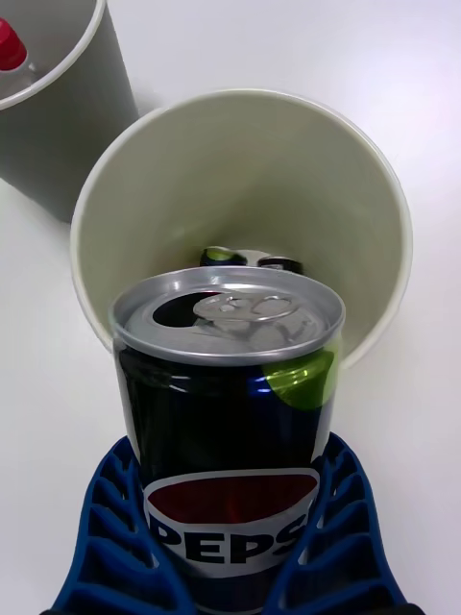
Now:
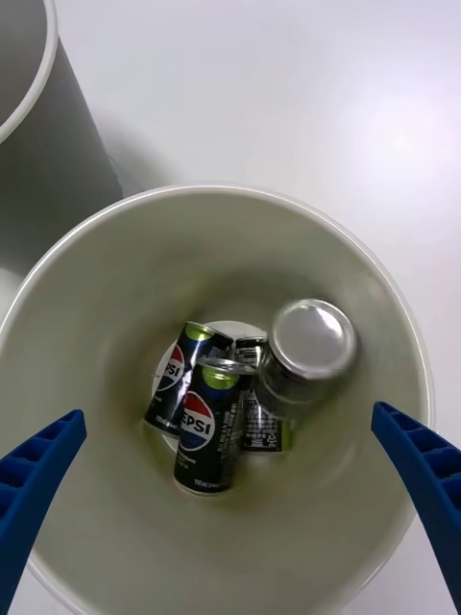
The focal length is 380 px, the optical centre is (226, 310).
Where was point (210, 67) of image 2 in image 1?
[217, 38]
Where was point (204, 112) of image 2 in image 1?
[213, 77]
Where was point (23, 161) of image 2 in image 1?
[79, 96]
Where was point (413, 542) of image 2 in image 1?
[412, 427]
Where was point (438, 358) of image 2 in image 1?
[428, 274]
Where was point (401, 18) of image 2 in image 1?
out of view
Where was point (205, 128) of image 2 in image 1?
[215, 90]
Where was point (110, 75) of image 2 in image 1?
[129, 49]
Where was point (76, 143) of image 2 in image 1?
[115, 88]
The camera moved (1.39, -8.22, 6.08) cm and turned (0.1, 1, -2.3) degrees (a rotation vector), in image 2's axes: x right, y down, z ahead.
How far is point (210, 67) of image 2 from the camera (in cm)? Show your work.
Match in image 1: (217, 38)
Lens distortion: too large to triangulate
Depth by eye ≈ 48.8 cm
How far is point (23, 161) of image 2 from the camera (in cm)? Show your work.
Match in image 1: (79, 96)
Lens distortion: small
With the camera's turn undone = (79, 96) rotated by (-0.1, -1, 2.3) degrees = (80, 90)
Parallax in y = 90 − 161 = -71 px
Pixels from centre = 90 − 310 = -220 px
Depth = (focal length × move down − pixels from centre × move ahead) ÷ parallax = (380 × (-8.22) − (-220) × 6.08) ÷ (-71) = (-3123.6 − (-1337.6)) ÷ (-71) = -1786 ÷ (-71) = 25.2 cm
